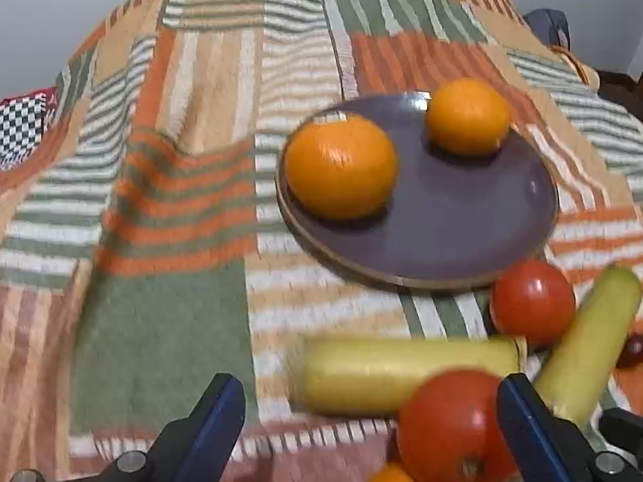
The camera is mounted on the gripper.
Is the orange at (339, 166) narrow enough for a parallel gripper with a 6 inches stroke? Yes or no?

yes

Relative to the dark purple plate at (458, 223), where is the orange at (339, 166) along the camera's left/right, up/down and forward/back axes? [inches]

2.9 inches left, 1.1 inches up, 1.6 inches back

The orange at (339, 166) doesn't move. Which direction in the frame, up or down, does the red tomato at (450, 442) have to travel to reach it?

up

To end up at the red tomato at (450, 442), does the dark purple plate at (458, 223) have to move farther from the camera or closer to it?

closer

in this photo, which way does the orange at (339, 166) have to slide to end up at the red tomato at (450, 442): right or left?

right

